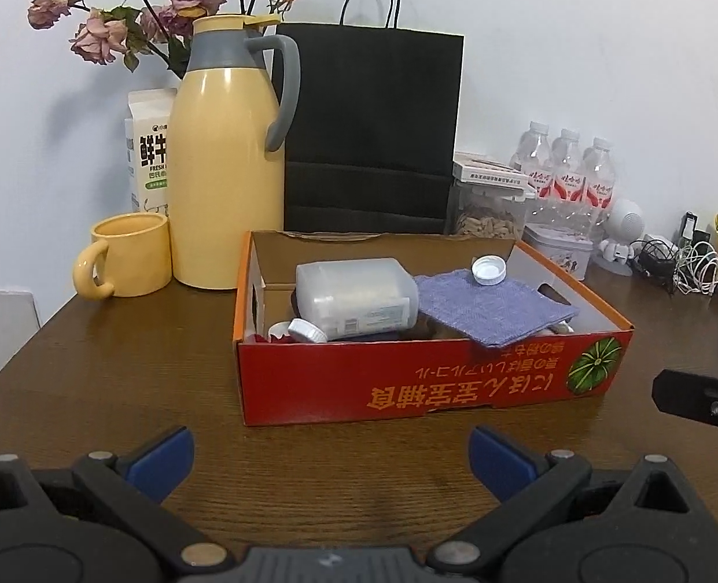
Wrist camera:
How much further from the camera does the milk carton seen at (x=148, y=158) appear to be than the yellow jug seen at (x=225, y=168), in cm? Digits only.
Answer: 6.4
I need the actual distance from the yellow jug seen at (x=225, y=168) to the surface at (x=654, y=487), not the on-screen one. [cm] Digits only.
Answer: 44.2
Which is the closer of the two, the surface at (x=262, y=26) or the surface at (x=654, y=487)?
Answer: surface at (x=654, y=487)
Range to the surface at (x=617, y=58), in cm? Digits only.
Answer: 59.5
